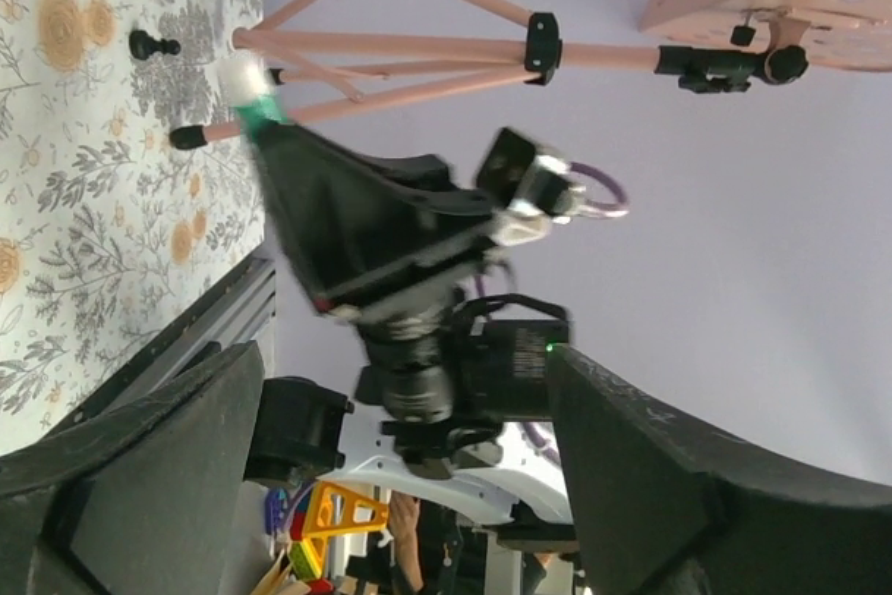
Within 0.03 m, is the end effector aimed at the green glue stick? (yes/no) No.
What is the projected distance from the fingertips to the green glue stick along the approach direction? Roughly 0.134 m.
